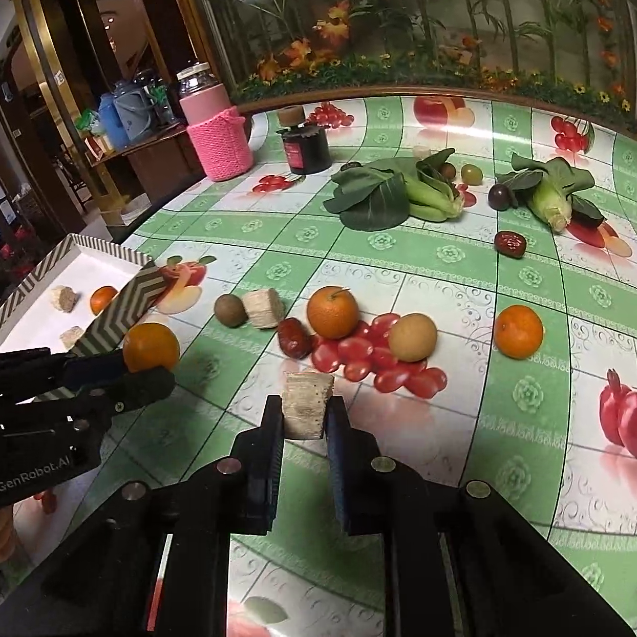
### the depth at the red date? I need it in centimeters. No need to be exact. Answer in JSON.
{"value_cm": 19}

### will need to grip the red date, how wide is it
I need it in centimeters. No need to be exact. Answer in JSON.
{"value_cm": 2}

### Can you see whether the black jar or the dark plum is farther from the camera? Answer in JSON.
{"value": "black jar"}

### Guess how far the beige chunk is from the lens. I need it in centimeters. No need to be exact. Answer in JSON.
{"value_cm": 12}

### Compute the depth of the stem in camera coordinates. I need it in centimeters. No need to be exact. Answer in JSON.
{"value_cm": 18}

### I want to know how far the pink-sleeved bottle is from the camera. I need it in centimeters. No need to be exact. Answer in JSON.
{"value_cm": 37}

